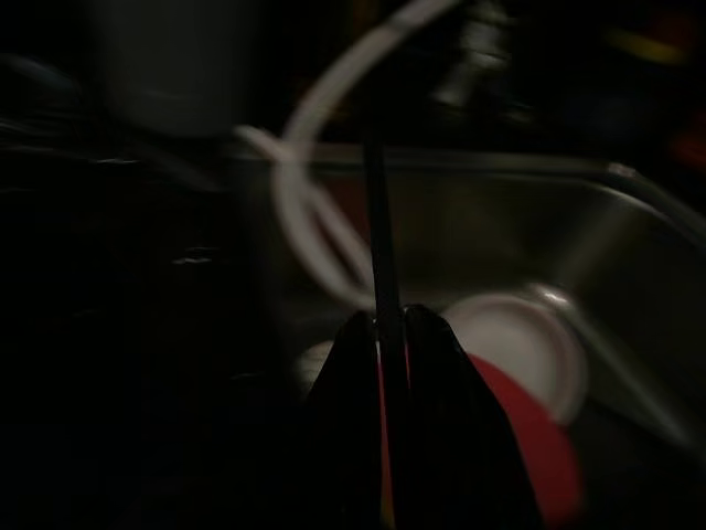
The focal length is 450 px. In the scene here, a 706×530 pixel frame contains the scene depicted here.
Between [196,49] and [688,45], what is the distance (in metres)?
0.55

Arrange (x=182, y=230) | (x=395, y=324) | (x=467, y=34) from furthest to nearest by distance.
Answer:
(x=467, y=34) > (x=182, y=230) > (x=395, y=324)

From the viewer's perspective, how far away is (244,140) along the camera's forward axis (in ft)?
1.21

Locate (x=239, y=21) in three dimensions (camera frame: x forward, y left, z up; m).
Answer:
(0.303, 0.078, 0.164)

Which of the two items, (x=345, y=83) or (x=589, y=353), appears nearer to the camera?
(x=345, y=83)

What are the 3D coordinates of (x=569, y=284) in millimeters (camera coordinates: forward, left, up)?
(614, -294, -28)

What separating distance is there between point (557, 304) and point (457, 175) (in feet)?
0.88

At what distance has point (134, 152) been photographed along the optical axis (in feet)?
1.01

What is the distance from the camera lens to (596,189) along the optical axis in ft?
1.84

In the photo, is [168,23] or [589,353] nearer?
[168,23]

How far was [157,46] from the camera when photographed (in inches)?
11.50

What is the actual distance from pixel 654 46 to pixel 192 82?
20.16 inches

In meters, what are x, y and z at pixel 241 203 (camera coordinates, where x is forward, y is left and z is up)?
(0.303, 0.077, 0.041)

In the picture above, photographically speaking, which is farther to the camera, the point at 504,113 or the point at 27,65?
the point at 504,113

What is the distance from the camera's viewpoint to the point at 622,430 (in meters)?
0.50

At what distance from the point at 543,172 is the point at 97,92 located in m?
0.46

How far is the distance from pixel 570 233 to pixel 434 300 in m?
0.21

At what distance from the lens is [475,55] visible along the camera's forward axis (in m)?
0.44

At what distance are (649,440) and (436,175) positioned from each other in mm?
382

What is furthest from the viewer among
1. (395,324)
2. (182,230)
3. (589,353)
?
(589,353)

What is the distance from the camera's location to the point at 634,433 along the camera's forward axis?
50.3 centimetres

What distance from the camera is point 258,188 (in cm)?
37.1

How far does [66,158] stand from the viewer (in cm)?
28.6
